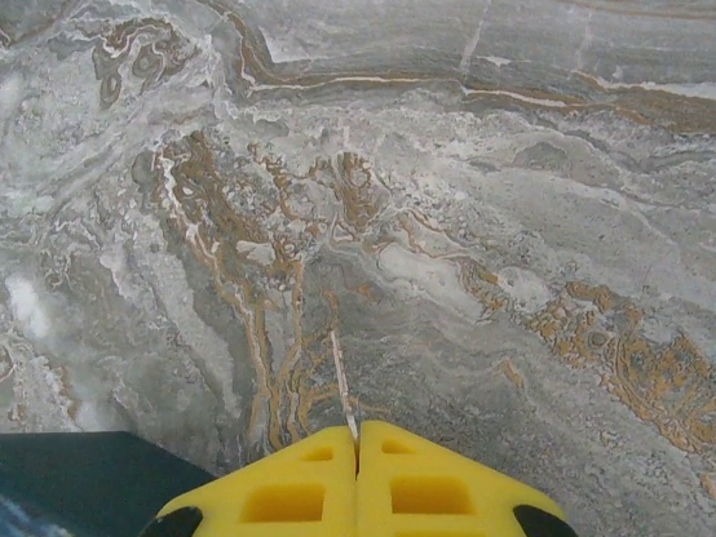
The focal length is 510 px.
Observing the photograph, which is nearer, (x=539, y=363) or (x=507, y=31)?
(x=539, y=363)

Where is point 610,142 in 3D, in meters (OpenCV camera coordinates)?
(0.086, -0.043, 0.171)

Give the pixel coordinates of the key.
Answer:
(341, 377)

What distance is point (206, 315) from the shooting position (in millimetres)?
181

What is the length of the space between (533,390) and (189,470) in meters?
0.108

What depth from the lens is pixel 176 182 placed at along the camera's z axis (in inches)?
7.90

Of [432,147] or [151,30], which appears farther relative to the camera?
[151,30]

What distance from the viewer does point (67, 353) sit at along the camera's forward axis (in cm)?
18.8

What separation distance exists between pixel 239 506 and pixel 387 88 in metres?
0.166

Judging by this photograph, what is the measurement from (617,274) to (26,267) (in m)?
0.221

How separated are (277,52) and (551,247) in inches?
5.37

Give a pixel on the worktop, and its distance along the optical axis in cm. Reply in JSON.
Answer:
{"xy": [518, 146], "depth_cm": 17.7}

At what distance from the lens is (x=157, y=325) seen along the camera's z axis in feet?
0.602

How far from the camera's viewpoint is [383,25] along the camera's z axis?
8.02 inches

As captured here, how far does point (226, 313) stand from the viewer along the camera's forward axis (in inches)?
7.08

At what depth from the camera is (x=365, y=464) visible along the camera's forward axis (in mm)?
76

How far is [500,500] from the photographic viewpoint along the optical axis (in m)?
0.066

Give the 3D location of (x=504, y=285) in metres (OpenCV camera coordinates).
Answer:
(0.047, 0.006, 0.164)

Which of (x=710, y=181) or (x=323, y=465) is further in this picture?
(x=710, y=181)
